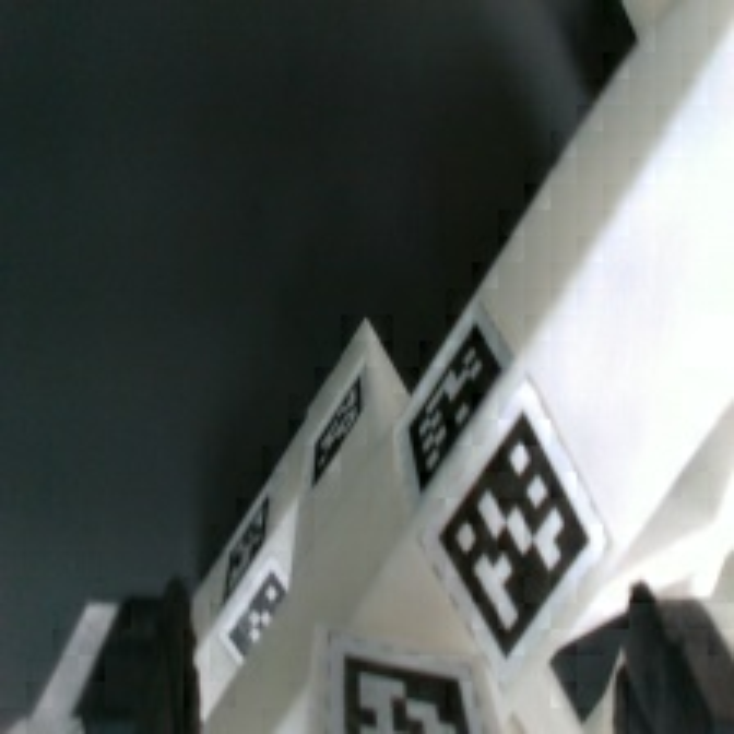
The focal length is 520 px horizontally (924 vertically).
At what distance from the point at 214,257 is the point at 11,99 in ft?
0.231

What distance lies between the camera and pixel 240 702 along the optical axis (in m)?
0.116

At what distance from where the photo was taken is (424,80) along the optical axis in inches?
6.97

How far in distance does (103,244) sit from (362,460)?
110 mm

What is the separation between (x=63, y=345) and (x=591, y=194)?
176mm

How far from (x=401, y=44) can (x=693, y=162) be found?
0.109 m

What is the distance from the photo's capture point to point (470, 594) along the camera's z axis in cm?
9.4

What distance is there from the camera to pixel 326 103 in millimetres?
177

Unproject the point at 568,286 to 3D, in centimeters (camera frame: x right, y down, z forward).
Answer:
(3.3, -0.7, 8.7)

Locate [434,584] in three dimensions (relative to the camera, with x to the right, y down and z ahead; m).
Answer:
(0.011, 0.023, 0.093)

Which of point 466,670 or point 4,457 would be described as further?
point 4,457

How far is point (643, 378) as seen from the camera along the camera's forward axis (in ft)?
0.293

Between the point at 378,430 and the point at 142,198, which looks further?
the point at 142,198

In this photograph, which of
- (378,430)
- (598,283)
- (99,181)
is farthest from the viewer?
(99,181)

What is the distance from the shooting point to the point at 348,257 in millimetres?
185

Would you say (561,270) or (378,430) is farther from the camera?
(378,430)

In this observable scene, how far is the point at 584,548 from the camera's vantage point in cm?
9.4

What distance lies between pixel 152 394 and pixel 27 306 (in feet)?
0.147

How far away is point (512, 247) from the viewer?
11.1 centimetres

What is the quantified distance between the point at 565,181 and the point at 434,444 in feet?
0.132

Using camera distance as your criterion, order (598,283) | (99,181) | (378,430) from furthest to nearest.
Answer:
1. (99,181)
2. (378,430)
3. (598,283)

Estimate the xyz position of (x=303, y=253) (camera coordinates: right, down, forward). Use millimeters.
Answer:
(-25, -22, 184)

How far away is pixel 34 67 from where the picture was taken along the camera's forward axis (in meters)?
0.169
